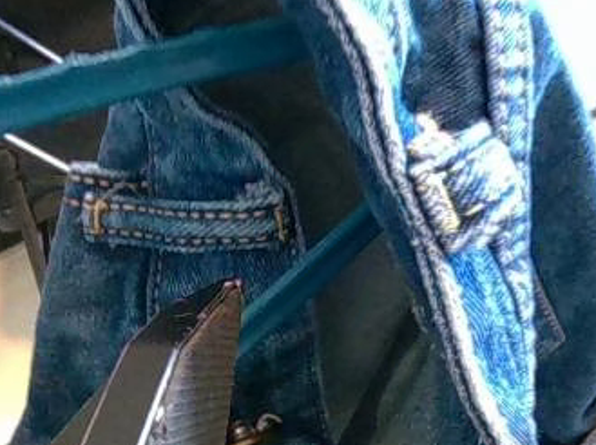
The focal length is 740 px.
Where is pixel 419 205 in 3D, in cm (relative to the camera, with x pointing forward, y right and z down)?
(10.3, 1.7, -0.2)

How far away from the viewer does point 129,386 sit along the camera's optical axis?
8.4cm

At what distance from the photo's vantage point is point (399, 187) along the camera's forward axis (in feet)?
0.33

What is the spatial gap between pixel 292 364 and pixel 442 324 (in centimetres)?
6.5

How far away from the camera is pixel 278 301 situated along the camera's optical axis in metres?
0.14

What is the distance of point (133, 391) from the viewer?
83 mm

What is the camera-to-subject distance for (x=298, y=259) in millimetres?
149

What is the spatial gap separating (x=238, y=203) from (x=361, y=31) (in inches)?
2.56

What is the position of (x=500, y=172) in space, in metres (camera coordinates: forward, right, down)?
(0.110, 0.031, -0.008)

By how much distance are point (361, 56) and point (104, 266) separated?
99 mm

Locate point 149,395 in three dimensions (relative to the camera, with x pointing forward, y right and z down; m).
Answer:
(0.082, -0.016, 0.019)

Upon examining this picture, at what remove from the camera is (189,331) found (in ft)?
0.30

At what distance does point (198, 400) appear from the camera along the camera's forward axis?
0.09 metres

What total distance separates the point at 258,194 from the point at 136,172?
1.16 inches

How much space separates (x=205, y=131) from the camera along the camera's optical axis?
0.14 metres

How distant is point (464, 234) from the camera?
106mm
